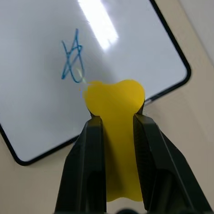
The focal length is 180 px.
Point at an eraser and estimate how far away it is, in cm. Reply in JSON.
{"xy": [115, 98], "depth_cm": 9.6}
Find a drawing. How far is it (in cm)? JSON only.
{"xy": [72, 62], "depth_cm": 20.3}
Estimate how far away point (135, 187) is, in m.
0.088
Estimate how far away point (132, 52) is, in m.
0.202
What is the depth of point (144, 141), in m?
0.074
